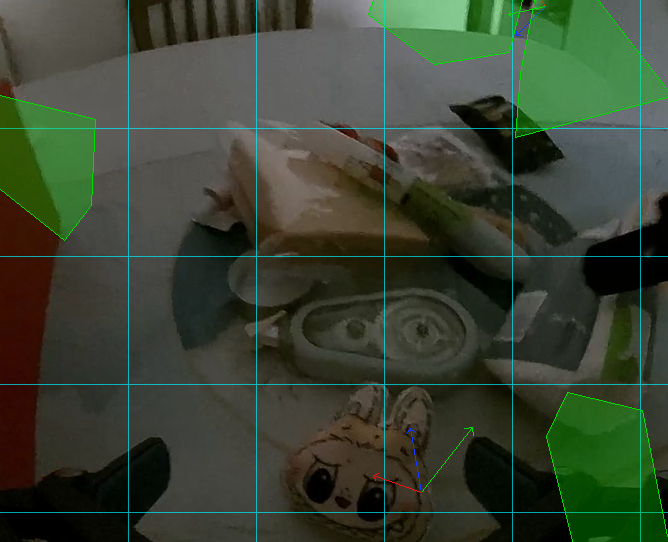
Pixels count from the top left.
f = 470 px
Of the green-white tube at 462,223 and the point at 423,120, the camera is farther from the point at 423,120.
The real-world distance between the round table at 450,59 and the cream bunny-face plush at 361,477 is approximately 50.1 cm.
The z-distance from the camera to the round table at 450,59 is 50.4 cm.
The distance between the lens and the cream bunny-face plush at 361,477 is 13.2 cm.
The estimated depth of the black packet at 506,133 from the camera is 32.1 cm.
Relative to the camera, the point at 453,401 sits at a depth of 19.1 cm.
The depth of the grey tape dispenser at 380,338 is 19.7 cm.
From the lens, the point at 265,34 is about 54.9 cm away.
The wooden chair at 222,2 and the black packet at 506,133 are 102.7 cm apart.
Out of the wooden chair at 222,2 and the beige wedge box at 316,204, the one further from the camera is the wooden chair.
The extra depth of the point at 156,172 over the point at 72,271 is 7.1 cm.
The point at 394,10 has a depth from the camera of 122.0 cm.
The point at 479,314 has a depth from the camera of 22.7 cm.
